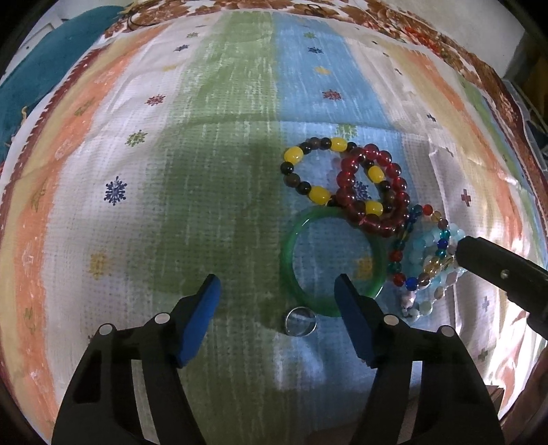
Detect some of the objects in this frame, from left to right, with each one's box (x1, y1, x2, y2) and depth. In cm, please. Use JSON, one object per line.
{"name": "green bangle", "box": [280, 206, 387, 317], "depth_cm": 12.2}
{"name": "multicolored bead bracelet", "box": [280, 137, 357, 205], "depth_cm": 14.2}
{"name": "silver ring", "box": [284, 306, 317, 337], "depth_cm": 11.7}
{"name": "multicolored bead bracelet", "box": [388, 204, 465, 318], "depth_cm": 13.6}

